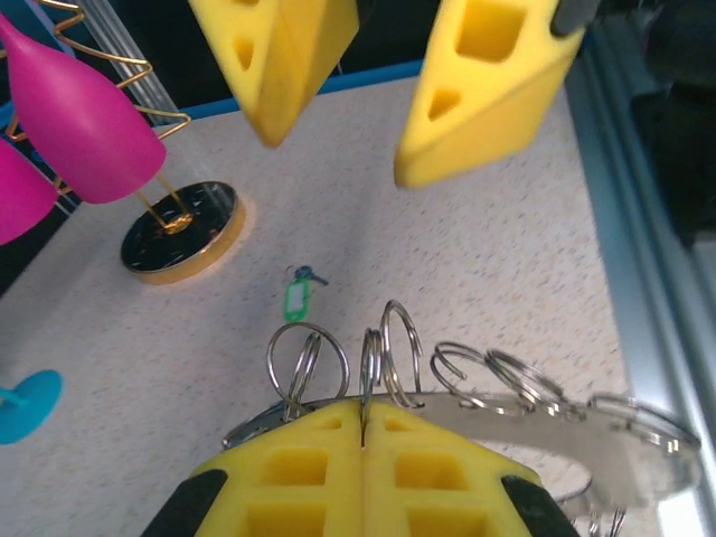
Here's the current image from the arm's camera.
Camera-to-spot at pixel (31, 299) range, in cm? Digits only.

54.3

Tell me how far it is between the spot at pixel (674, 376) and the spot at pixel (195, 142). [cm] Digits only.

68.3

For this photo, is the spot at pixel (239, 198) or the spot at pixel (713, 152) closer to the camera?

spot at pixel (713, 152)

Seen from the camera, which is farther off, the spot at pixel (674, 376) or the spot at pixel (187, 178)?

spot at pixel (187, 178)

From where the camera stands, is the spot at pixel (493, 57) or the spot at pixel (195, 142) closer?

spot at pixel (493, 57)

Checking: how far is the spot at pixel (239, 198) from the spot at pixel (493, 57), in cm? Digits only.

48.1

